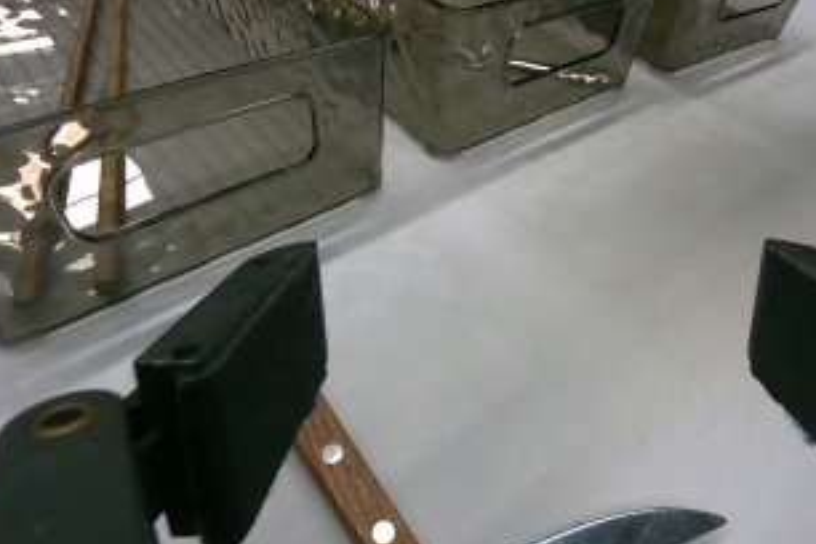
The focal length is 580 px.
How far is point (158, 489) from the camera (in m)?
0.06
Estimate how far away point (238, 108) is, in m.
0.19
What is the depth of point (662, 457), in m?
0.19
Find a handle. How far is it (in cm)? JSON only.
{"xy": [369, 518], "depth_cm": 15.6}
